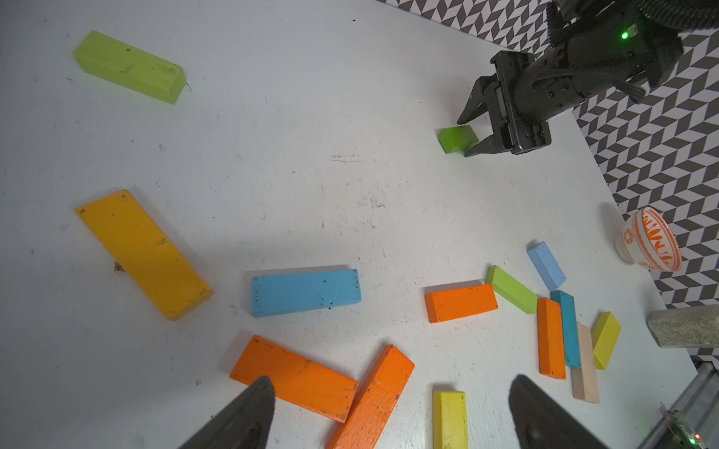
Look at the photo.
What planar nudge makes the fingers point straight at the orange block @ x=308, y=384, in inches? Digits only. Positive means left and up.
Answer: +2, -4
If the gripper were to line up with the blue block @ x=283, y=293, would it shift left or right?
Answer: left
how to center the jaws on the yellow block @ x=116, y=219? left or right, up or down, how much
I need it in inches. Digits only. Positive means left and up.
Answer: +7, +1
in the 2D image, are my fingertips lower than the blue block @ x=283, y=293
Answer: yes
